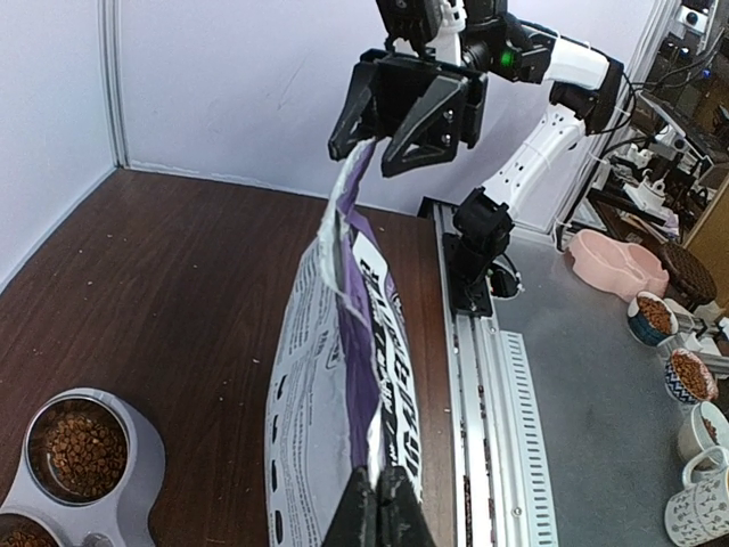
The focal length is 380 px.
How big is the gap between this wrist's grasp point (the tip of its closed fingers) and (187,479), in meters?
0.34

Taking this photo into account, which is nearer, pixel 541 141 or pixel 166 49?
pixel 541 141

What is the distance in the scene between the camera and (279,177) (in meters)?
0.77

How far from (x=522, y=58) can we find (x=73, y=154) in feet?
2.56

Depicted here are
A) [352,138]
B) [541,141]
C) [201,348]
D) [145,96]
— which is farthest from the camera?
[145,96]

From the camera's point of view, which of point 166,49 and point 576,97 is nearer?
point 576,97

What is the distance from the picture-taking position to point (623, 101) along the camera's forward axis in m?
0.57

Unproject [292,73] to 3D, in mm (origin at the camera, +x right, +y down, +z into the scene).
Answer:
(-153, -392, 627)

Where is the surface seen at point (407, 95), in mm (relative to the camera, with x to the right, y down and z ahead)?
(24, -139, 257)

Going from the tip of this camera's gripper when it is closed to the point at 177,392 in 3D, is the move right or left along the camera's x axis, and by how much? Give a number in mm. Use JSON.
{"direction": "left", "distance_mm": 231}

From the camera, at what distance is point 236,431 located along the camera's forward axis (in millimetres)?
381

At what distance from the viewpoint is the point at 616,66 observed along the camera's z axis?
406 mm

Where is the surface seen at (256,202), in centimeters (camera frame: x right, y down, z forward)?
(-22.1, -15.6, 68.7)

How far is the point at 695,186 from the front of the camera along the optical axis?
299.4 cm

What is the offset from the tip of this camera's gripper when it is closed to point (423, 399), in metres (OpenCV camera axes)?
(0.059, 0.089, 0.367)

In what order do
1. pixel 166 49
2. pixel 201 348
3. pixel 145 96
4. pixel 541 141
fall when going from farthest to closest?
pixel 145 96
pixel 166 49
pixel 541 141
pixel 201 348

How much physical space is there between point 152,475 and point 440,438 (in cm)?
32.2

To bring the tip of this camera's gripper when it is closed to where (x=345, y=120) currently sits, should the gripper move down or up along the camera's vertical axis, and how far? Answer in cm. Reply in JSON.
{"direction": "up", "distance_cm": 16.2}

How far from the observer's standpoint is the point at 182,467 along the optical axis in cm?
33.5

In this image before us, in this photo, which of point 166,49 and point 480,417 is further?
point 166,49

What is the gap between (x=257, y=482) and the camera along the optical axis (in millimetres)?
346

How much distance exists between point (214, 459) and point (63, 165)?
624 millimetres

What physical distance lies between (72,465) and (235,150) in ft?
2.15

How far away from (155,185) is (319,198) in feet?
1.12

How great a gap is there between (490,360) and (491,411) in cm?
8.3

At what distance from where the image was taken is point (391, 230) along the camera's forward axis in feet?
2.30

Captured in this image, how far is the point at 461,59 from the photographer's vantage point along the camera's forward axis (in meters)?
0.27
